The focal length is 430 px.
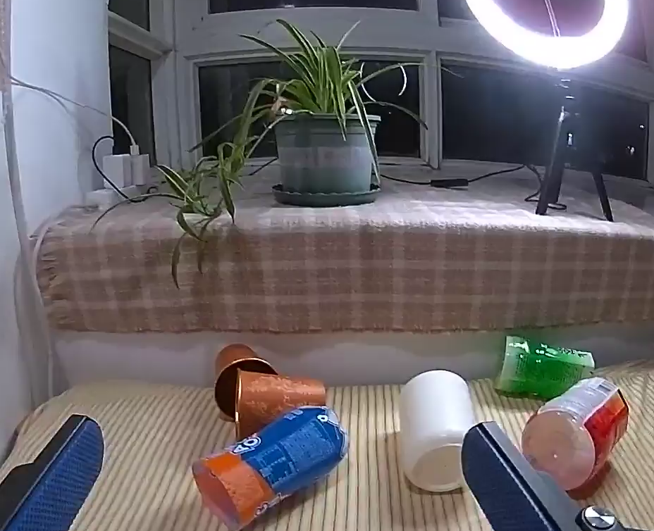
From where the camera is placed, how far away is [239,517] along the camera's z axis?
267mm

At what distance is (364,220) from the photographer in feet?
1.55

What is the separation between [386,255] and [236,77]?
35.95 inches

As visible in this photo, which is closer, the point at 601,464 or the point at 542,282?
the point at 601,464

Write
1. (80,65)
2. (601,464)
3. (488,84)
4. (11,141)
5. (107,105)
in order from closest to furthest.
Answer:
(601,464) → (11,141) → (80,65) → (107,105) → (488,84)

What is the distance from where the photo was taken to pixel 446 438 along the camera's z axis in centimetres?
31.4

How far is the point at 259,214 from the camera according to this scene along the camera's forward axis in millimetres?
495

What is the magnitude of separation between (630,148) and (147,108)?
1.58 meters

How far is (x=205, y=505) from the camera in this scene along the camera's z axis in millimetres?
315

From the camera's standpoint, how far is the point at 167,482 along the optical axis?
0.34 metres

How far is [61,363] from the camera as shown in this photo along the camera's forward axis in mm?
502

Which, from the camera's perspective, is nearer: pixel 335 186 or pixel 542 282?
pixel 542 282

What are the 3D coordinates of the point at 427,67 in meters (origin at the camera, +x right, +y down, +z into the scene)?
(0.292, -0.558, 1.112)

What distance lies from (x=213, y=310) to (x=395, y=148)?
89.8 centimetres

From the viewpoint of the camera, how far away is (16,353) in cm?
43.2

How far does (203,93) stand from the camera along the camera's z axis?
3.757ft

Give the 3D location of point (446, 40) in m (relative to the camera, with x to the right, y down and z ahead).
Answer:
(0.352, -0.640, 1.086)

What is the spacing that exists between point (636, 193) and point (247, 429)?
5.013ft

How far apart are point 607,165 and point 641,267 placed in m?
1.00

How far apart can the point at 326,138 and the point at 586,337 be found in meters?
0.44

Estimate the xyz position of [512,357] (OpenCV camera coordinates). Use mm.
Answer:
(212, 99, 452)

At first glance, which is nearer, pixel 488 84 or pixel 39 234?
pixel 39 234

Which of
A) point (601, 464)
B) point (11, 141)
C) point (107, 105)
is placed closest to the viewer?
point (601, 464)
